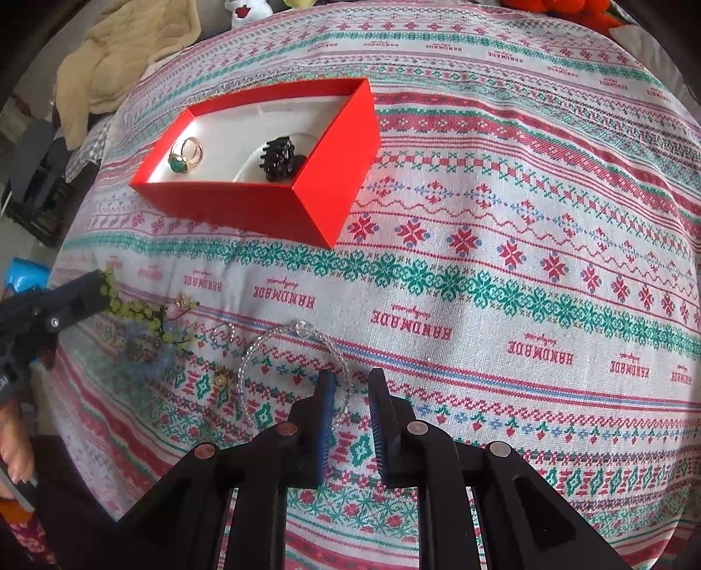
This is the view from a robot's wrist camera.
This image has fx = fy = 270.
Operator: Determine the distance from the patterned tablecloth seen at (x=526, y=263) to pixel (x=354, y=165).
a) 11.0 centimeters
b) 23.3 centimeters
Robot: a
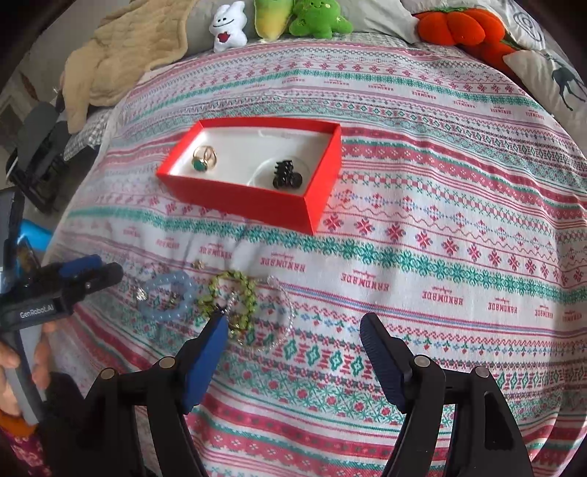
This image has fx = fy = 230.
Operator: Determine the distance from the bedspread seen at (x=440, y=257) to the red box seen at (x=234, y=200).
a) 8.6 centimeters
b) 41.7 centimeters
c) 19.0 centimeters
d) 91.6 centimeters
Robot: c
